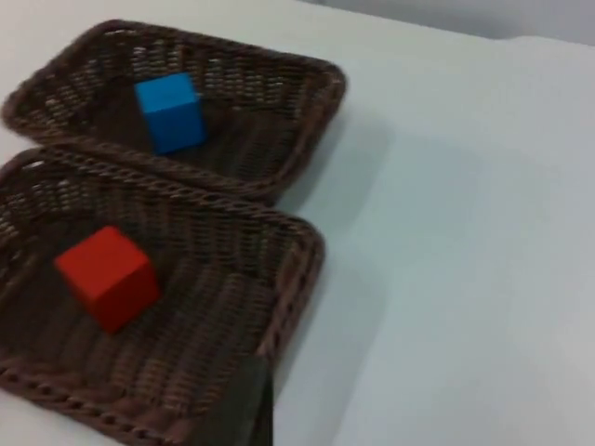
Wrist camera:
<question>Work out how far the red cube at pixel (110, 276) is from the blue cube at pixel (168, 99). Give it in millimetres. Leave out the unit.</question>
<answer>194</answer>
<question>the blue cube at pixel (168, 99) how wide
Give it in millimetres. Leave out the unit.</question>
<answer>51</answer>
